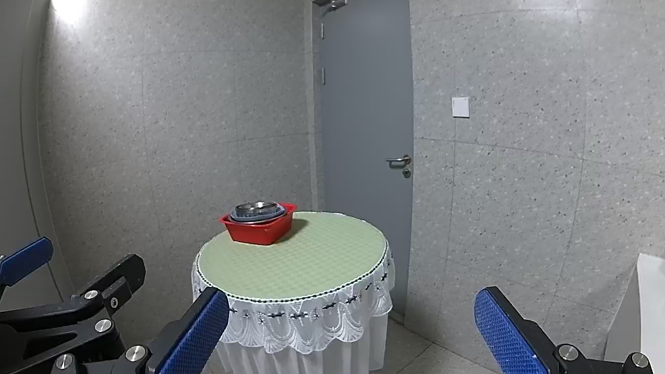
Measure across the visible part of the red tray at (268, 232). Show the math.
Physical span: about 20.1 cm
Edge pixels: (228, 233), (291, 220)
Span in pixels = sqrt((291 - 228)^2 + (233 - 220)^2) = 64 px
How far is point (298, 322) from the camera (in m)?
0.619
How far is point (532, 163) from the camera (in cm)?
91.9
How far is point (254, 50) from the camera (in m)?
1.498
